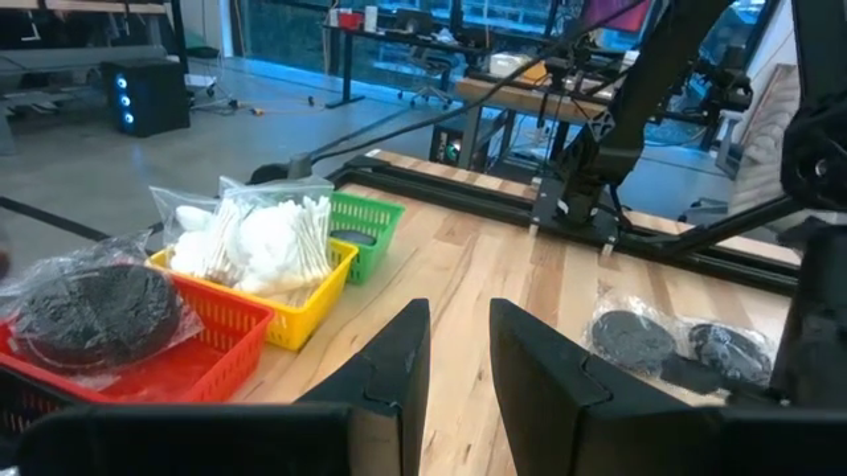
**Question:** Approach-axis distance from fingertips to the red tray located at column 199, row 357, please. Use cm. Roughly is fine.
**Answer:** 19 cm

**Question:** How far is the green tray located at column 368, row 216 from the end of the gripper fingers? Use cm. Roughly is fine.
**Answer:** 43 cm

**Question:** For the red tray located at column 199, row 357, what's the left/right correction for the gripper? Use cm. Roughly is fine.
**Answer:** left: 19 cm

